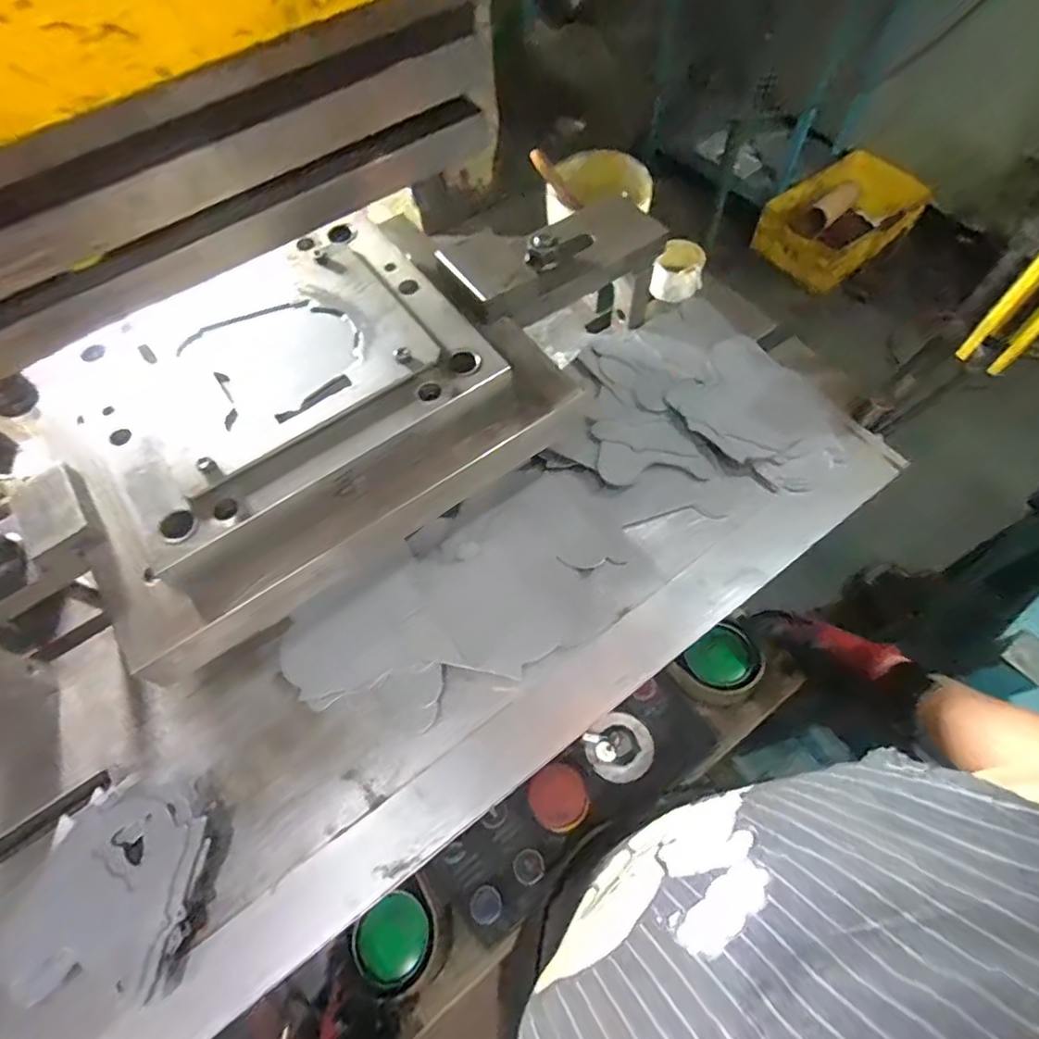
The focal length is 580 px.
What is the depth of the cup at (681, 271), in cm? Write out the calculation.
Opposite edges: (676, 239), (676, 304)
Physical size ≈ 8.8 cm
Size in the image = 304 - 239 = 65 px
Distance from the camera = focal length * physical size / size in the image = 580 * 8.8 / 65 = 78.5 cm
